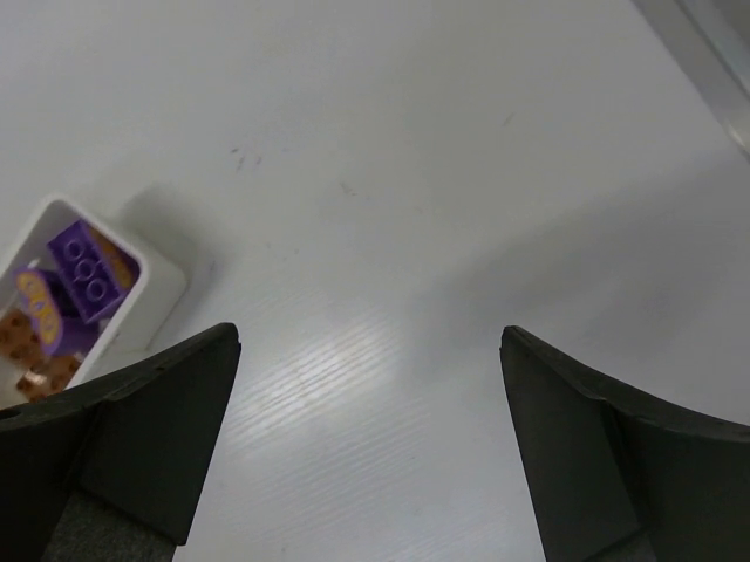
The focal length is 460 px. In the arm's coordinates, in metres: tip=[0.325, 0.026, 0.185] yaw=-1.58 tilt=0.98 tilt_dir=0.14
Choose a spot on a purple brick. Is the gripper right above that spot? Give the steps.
Purple brick: at (97, 272)
Going straight down, the gripper lands at: (430, 328)
Offset right in the image ≈ -0.207 m
Offset up in the image ≈ 0.036 m
Image right, in the arm's axes = (cos(yaw), sin(yaw)) = (cos(-1.58), sin(-1.58)) = (-0.009, -1.000)
Image up, in the arm's axes = (-sin(yaw), cos(yaw)) = (1.000, -0.009)
Move = offset right × image right + offset up × image up = -0.207 × (-0.009, -1.000) + 0.036 × (1.000, -0.009) = (0.038, 0.207) m
Target = tip + move = (0.325, 0.026) + (0.038, 0.207) = (0.363, 0.233) m
Distance to move = √(0.038² + 0.207²) = 0.210 m
Lined up (within 0.02 m)? 0.210 ≥ 0.02, so no
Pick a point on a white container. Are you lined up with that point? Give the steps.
White container: at (121, 345)
Going straight down, the gripper lands at: (430, 328)
Offset right in the image ≈ -0.192 m
Offset up in the image ≈ -0.012 m
Image right, in the arm's axes = (cos(yaw), sin(yaw)) = (cos(-1.58), sin(-1.58)) = (-0.009, -1.000)
Image up, in the arm's axes = (-sin(yaw), cos(yaw)) = (1.000, -0.009)
Move = offset right × image right + offset up × image up = -0.192 × (-0.009, -1.000) + (-0.012) × (1.000, -0.009) = (-0.010, 0.192) m
Target = tip + move = (0.325, 0.026) + (-0.010, 0.192) = (0.315, 0.218) m
Distance to move = √((-0.010)² + 0.192²) = 0.192 m
Lined up (within 0.02 m)? 0.192 ≥ 0.02, so no
